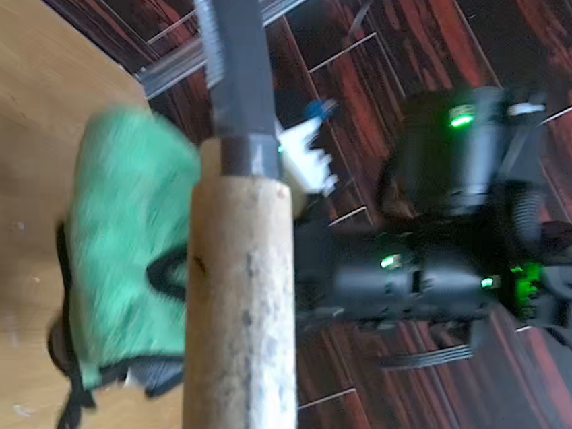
Input: What's the camera depth reading for pixel (568, 183)? Round it.
Output: Approximately 65cm.
Input: depth of pixel (42, 71)
Round it.
Output: Approximately 49cm.
Input: Say which is more distant from the camera: pixel (36, 366) or pixel (135, 242).
Output: Pixel (36, 366).
Input: Which is farther out, pixel (50, 396) or the green rag at pixel (126, 253)?
Output: Pixel (50, 396).
